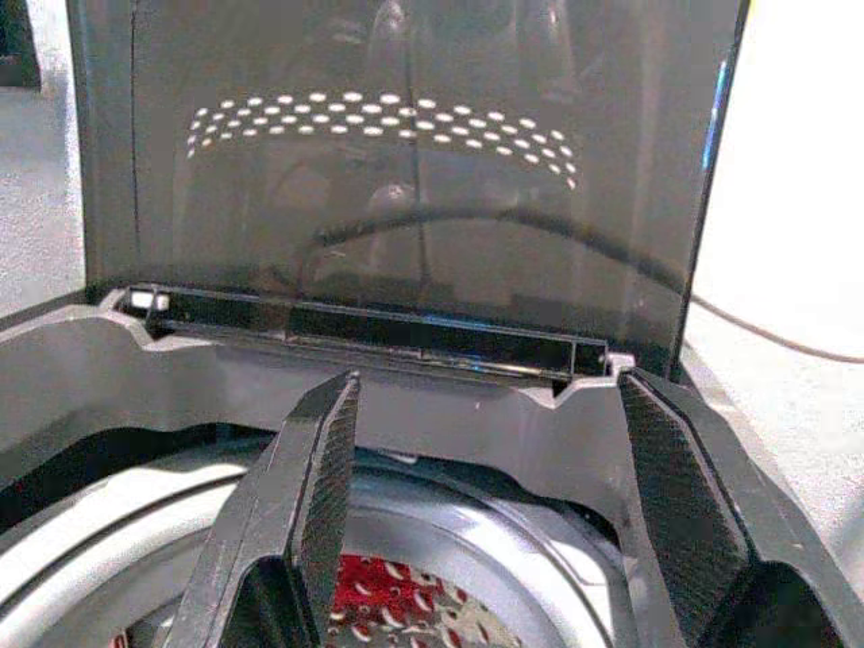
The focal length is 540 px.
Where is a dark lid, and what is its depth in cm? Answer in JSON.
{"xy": [493, 161], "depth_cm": 35.2}
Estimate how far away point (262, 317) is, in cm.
39.3
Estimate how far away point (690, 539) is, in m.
0.079
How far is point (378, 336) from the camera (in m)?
0.381
